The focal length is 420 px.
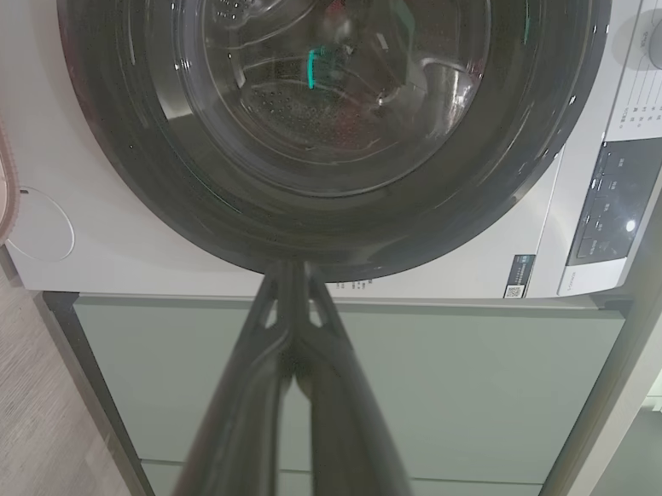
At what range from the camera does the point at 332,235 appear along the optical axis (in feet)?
1.611

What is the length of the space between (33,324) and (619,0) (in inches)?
34.73

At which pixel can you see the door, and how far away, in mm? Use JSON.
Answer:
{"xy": [553, 124], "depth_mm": 406}

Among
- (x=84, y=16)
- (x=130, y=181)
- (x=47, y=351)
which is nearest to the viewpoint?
(x=84, y=16)

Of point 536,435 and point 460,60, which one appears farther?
point 536,435

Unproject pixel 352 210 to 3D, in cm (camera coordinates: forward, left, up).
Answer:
(48.3, -2.4, 4.3)

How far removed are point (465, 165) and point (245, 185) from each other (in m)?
0.240

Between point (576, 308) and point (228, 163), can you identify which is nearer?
point (228, 163)

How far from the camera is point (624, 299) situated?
59.5 centimetres

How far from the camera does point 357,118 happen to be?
48.7 cm

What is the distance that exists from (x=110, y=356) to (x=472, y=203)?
61.3cm

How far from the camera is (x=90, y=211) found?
52.4cm

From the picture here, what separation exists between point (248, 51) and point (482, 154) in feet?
0.910

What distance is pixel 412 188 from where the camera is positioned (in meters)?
0.472

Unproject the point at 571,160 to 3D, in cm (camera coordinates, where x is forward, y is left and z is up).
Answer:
(47.2, -26.3, 9.6)

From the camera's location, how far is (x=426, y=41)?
434 millimetres

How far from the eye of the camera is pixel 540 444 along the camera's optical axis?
727 mm

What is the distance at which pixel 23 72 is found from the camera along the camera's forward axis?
0.437m
